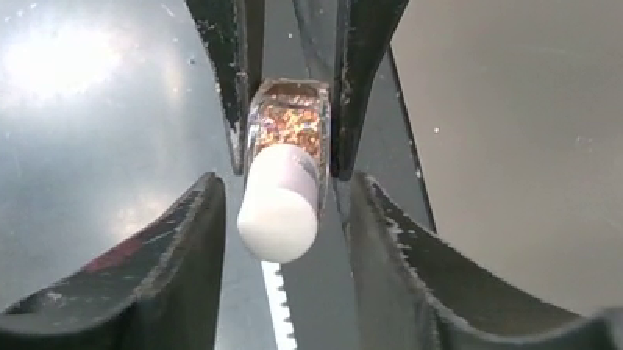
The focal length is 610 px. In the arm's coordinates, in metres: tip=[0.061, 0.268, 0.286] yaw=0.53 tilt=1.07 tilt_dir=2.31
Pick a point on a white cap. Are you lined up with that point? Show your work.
White cap: at (278, 207)
Spot straight below the gripper: (289, 185)
Error right in the picture ~ 0.011 m
Error up in the picture ~ -0.005 m
Picture right, in the arm's axes = (cos(yaw), sin(yaw)) = (cos(0.53), sin(0.53)) = (0.863, 0.506)
Picture up, in the arm's axes = (-sin(yaw), cos(yaw)) = (-0.506, 0.863)
Move = error right * picture right + error up * picture up = 0.011 * (0.863, 0.506) + (-0.005) * (-0.506, 0.863) = (0.012, 0.001) m
New position = tip + move = (0.061, 0.268) + (0.012, 0.001) = (0.073, 0.269) m
Distance to move = sqrt(0.012**2 + 0.001**2) = 0.012 m
Lined up (within 0.02 m)? 0.012 < 0.02, so yes
